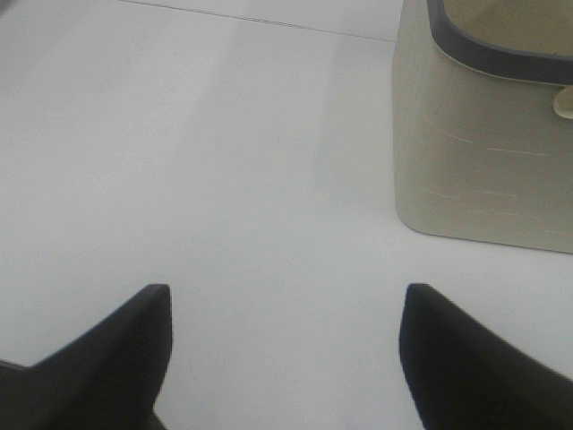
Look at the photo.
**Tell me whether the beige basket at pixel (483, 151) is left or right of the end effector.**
right

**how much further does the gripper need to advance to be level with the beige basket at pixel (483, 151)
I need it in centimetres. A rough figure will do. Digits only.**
23

